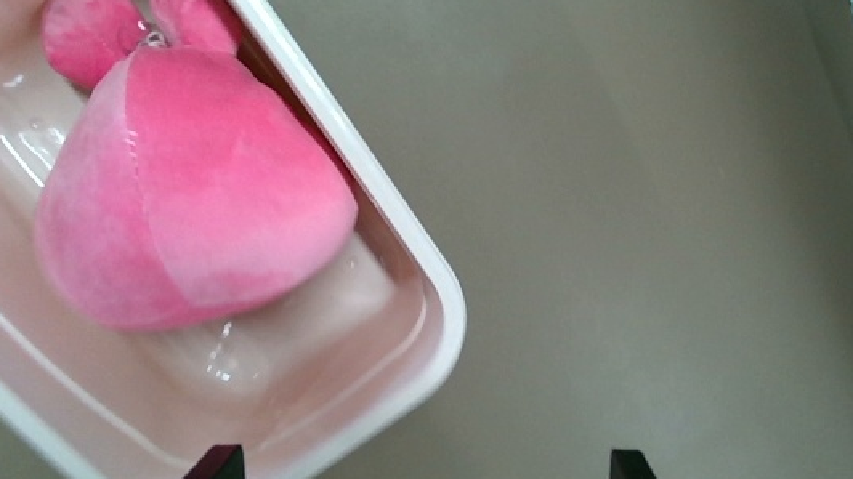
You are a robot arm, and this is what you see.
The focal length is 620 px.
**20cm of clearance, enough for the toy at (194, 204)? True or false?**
true

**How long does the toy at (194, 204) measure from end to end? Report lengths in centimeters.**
around 22.0cm

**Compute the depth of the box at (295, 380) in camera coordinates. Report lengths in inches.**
I'd say 18.8in.

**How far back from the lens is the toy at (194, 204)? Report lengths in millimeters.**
The depth is 321mm.

